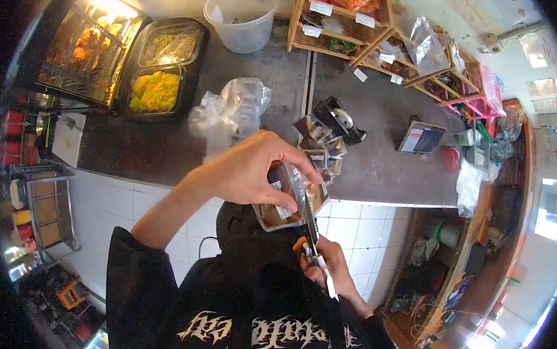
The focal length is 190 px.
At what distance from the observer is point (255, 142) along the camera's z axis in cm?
19.8

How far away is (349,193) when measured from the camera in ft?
2.427

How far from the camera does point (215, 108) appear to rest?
0.569m

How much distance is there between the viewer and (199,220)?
152.4 centimetres

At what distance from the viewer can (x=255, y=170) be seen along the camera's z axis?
20.2cm

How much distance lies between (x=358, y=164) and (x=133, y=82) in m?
1.025

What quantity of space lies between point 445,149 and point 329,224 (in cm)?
110.8

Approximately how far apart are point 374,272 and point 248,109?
1.974 m

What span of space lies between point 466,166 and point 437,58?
0.831 metres

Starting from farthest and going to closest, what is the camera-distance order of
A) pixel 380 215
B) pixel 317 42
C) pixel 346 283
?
pixel 380 215, pixel 317 42, pixel 346 283

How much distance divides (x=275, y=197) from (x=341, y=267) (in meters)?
0.171

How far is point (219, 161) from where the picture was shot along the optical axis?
7.74 inches

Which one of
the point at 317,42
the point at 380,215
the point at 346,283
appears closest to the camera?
the point at 346,283

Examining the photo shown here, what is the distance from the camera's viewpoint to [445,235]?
4.134 feet

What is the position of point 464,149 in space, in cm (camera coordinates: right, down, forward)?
(114.9, -15.3, 77.0)

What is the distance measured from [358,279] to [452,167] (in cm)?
142.1

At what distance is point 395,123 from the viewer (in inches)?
29.87

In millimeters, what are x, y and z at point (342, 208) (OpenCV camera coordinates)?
(553, 298, 1592)

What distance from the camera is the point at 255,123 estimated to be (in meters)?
0.653

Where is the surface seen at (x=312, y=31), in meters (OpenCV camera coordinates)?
(0.106, -0.462, 0.496)

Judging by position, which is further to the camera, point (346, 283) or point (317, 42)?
point (317, 42)
